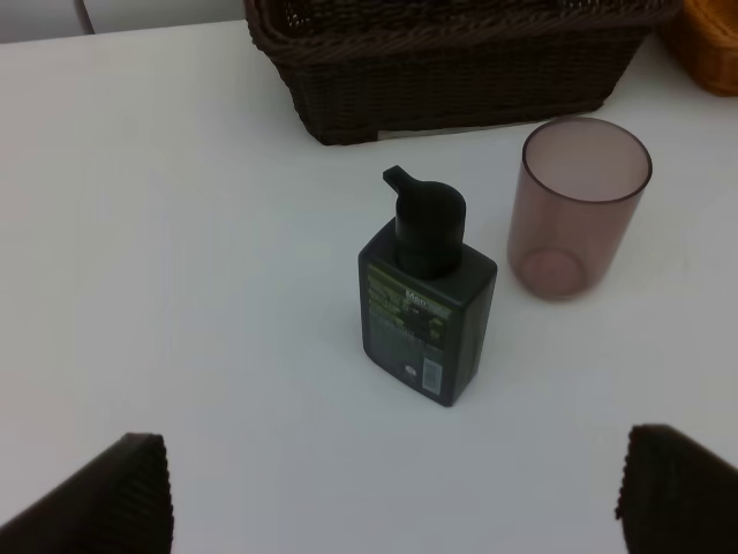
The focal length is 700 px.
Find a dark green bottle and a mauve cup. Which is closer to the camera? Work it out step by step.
Dark green bottle: at (427, 301), depth ≈ 32.8 cm
Mauve cup: at (577, 208), depth ≈ 36.2 cm
Compare the depths: 32.8 < 36.2
Closer to the camera: dark green bottle
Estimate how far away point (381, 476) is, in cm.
37.7
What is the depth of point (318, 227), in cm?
49.0
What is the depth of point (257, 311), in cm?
44.6
